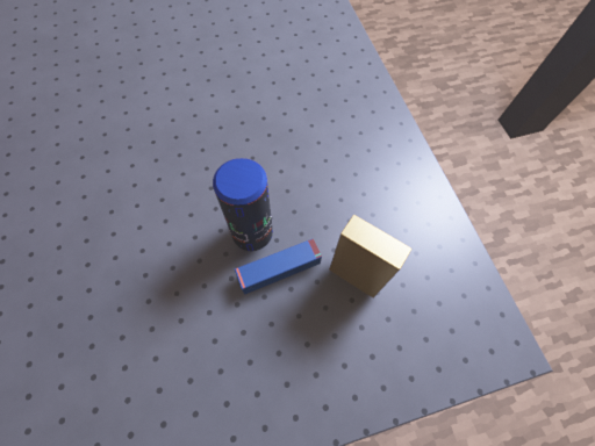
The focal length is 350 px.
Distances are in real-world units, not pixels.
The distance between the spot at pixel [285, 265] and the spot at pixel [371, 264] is 108 millimeters.
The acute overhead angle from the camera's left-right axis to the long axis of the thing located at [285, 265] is 23 degrees.
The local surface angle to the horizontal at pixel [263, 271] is 0 degrees.
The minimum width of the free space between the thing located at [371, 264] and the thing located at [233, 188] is 83 millimeters.
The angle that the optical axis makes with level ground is 65 degrees.
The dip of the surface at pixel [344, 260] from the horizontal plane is 90 degrees.
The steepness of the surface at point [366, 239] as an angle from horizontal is 1 degree.
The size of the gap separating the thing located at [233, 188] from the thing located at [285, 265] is 20 millimeters.
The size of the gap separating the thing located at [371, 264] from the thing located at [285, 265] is 13 millimeters.
